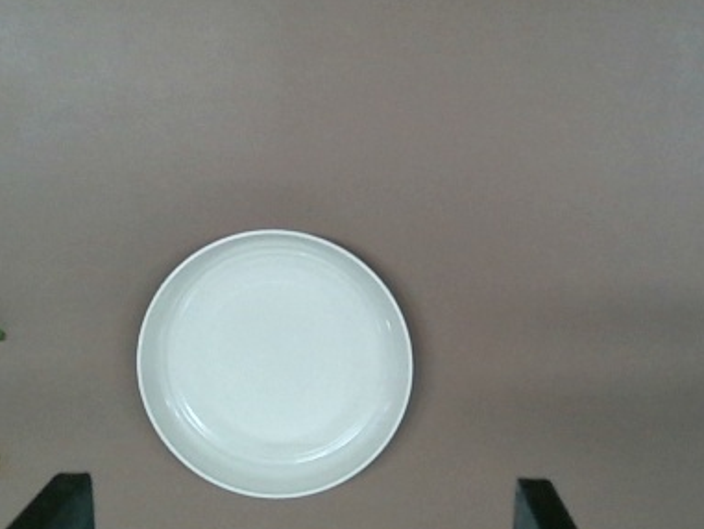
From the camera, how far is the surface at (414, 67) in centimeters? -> about 51 cm
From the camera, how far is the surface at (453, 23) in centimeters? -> about 50 cm
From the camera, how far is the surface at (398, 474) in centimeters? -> about 55 cm
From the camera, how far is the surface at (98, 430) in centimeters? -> about 56 cm
